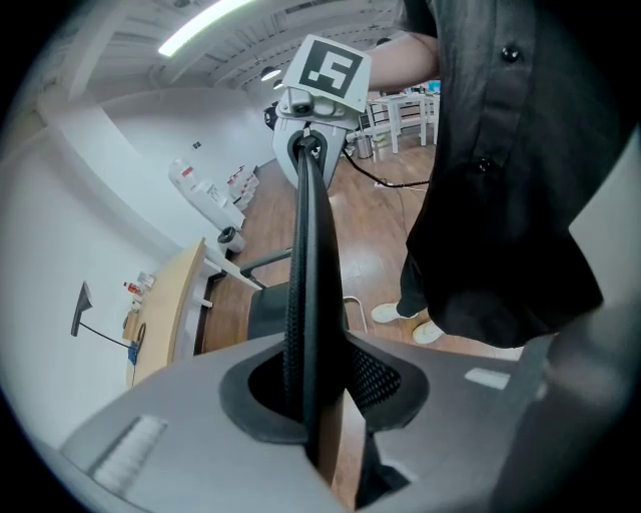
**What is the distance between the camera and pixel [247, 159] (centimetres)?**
352.6 cm

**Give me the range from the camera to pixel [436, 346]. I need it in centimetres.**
70.3 cm

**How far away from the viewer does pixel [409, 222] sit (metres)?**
1.181 m

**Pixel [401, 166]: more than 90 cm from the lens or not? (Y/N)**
Y

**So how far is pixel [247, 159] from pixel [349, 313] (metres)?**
4.539 m

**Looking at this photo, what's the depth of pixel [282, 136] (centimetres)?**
15.7 cm

